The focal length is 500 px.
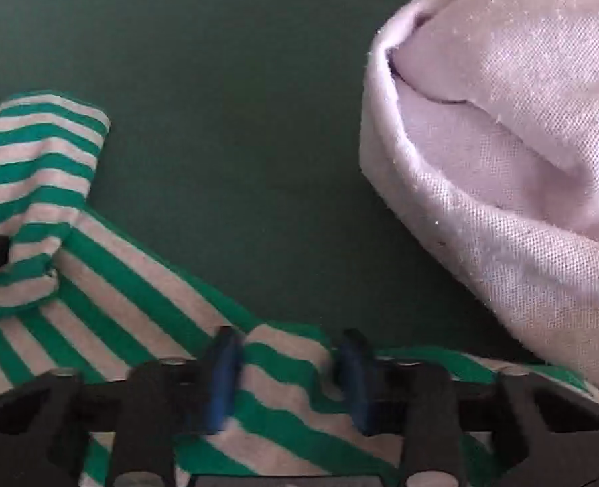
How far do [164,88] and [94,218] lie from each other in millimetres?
91

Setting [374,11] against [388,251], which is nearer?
[388,251]

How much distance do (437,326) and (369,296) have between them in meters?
0.028

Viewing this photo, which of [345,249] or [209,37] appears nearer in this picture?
[345,249]

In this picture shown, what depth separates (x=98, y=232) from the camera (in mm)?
213

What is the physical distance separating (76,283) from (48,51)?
0.690 ft

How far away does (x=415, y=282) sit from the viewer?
18.5 cm

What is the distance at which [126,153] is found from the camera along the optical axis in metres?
0.244

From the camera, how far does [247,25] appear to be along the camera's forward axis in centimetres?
28.1

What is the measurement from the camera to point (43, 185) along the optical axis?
8.32 inches

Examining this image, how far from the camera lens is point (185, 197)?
223mm

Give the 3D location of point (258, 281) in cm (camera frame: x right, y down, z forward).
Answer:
(-1.6, 1.5, 19.6)

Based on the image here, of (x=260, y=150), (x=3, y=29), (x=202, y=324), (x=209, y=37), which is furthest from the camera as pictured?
(x=3, y=29)

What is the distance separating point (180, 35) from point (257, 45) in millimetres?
56

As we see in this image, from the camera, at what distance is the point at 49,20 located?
0.338m

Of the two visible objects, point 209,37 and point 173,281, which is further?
point 209,37

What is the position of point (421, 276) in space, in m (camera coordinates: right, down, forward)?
(0.046, 0.013, 0.186)

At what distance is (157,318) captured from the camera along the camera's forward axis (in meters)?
0.188

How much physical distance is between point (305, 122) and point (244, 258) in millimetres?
76

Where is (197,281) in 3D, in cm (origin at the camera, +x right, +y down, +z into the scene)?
(-4.0, 1.5, 19.5)

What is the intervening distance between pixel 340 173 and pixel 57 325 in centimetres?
14.0

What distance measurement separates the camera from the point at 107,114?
0.858 feet

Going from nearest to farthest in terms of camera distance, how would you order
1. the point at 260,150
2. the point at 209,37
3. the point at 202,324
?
the point at 202,324
the point at 260,150
the point at 209,37
